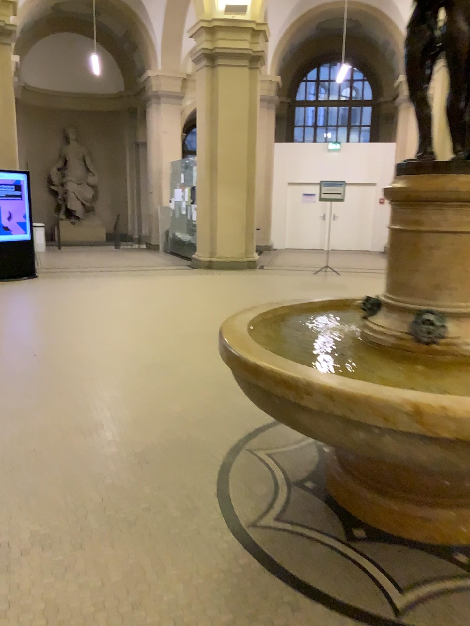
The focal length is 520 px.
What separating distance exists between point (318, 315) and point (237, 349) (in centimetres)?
110

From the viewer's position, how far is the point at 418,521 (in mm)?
2164

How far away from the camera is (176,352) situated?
15.4 feet

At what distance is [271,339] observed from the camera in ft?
8.36

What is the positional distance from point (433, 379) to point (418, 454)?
1.72 ft

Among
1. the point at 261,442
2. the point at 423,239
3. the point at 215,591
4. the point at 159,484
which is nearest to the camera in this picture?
the point at 215,591

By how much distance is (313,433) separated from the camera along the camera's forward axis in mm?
1853

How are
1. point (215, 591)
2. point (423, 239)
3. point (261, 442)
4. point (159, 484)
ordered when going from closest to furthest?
1. point (215, 591)
2. point (423, 239)
3. point (159, 484)
4. point (261, 442)

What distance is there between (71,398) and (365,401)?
8.43 feet

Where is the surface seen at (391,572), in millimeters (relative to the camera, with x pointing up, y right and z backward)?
(-1006, 596, -1969)

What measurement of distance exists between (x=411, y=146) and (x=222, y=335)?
3.75 ft

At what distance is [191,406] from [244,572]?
1657 millimetres

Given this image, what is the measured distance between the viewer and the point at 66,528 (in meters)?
2.21

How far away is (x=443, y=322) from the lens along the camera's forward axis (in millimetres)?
2133

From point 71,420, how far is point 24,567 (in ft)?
4.47

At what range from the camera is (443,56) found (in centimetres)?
208

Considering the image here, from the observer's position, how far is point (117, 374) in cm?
412

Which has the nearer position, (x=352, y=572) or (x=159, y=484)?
(x=352, y=572)

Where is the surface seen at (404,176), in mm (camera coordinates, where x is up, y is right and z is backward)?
(551, 719, -2207)

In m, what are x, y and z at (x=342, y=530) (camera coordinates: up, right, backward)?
(-0.97, 0.47, -2.24)

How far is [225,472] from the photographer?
7.82 ft

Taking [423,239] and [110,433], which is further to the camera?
[110,433]
